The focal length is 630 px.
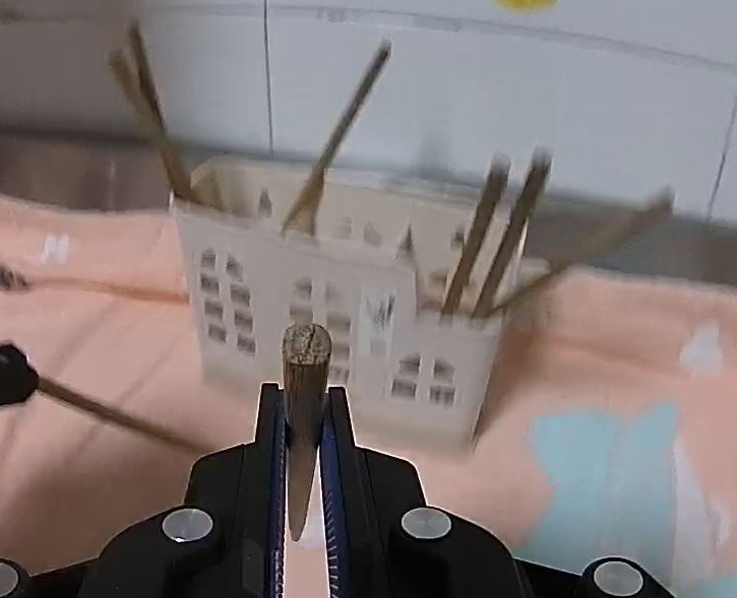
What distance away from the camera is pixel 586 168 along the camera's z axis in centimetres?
40.9

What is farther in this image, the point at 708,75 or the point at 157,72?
the point at 157,72

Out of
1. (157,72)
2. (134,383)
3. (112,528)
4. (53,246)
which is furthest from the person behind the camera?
(53,246)

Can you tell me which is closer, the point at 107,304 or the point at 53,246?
the point at 107,304

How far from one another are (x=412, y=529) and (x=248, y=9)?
1.340 feet

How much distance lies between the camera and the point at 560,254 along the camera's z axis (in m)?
0.42

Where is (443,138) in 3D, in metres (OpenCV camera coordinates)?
(0.054, -0.111, 0.425)

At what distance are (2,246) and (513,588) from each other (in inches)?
23.29

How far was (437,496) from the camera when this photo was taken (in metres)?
0.36

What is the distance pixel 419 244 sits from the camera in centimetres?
36.6

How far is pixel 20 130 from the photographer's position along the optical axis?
19.70 inches

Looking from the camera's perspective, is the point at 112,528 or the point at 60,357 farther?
the point at 60,357

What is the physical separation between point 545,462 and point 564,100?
0.23 m

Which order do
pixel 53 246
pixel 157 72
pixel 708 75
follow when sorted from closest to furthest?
pixel 708 75 → pixel 157 72 → pixel 53 246

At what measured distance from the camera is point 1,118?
51.5cm

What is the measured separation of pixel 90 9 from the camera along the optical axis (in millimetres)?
425

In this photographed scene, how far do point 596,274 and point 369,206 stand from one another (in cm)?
17.3

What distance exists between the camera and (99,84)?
46.6cm

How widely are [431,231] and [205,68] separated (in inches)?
8.72

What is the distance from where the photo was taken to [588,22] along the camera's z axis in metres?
0.35

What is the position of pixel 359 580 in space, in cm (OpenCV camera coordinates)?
(0.0, 3.6, 7.3)

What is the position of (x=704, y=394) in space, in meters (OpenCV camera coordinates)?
(0.253, 0.075, 0.418)

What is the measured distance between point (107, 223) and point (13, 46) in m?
0.19
